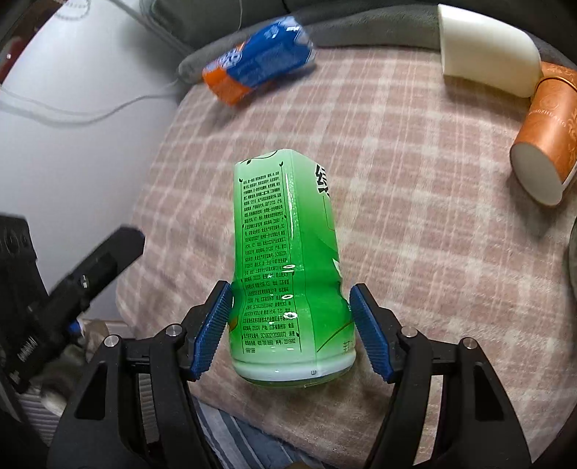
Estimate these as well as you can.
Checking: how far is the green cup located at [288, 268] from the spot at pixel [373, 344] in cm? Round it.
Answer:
about 5 cm
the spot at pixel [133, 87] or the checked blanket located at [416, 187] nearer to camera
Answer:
the checked blanket located at [416, 187]
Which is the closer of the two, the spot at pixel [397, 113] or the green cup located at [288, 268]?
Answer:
the green cup located at [288, 268]
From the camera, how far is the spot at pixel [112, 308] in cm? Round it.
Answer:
about 38 cm
